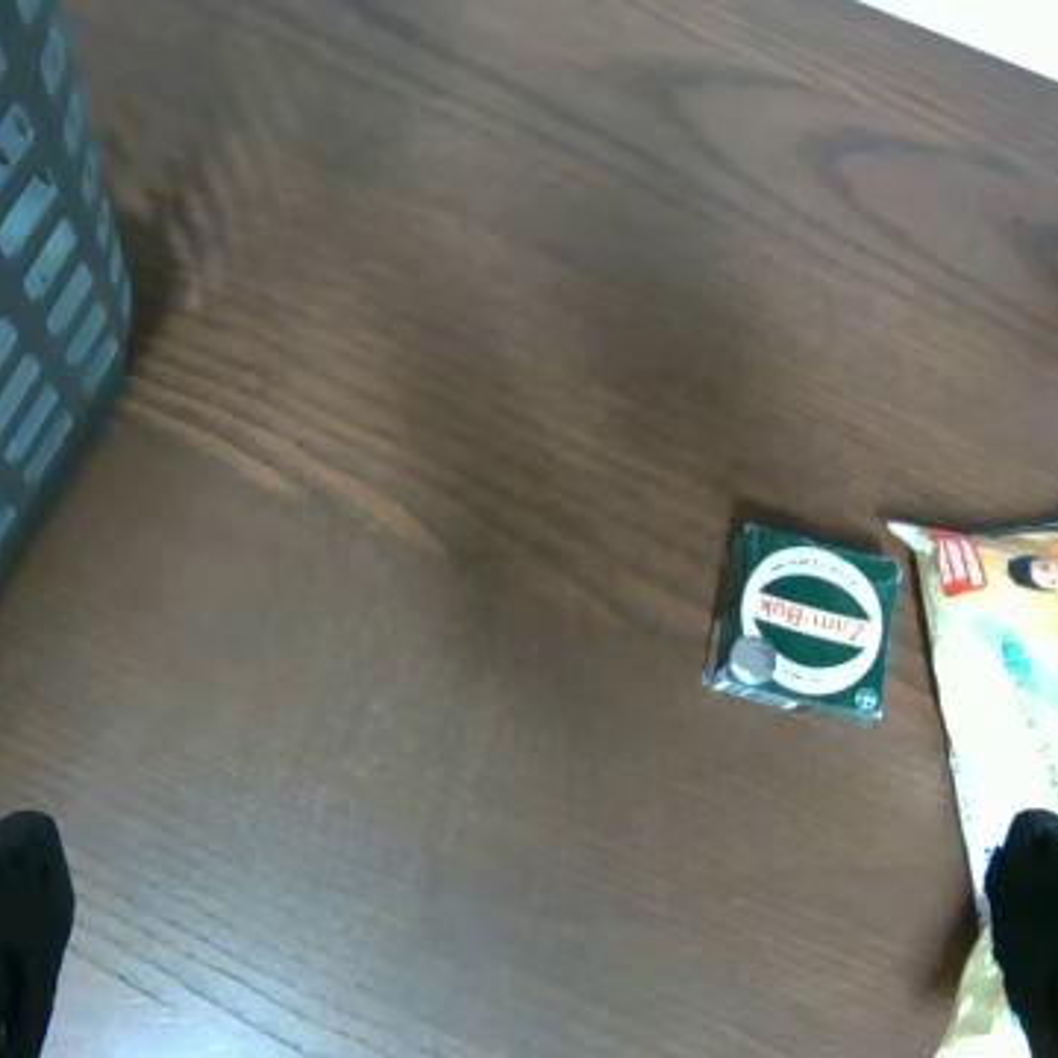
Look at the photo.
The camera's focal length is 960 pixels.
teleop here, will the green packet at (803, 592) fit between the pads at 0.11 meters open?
Yes
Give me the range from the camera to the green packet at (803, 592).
35.9 centimeters, roughly.
